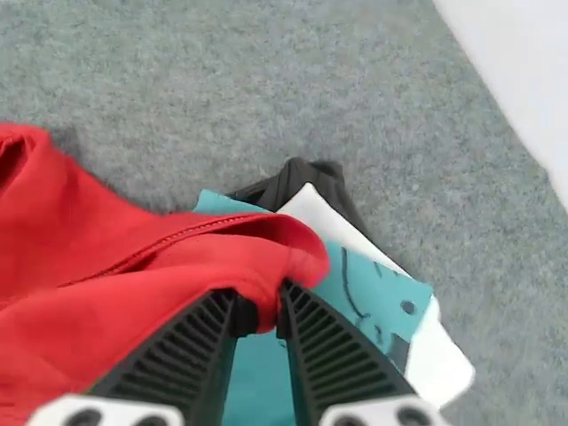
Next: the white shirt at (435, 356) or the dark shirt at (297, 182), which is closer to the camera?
The white shirt is nearer the lens.
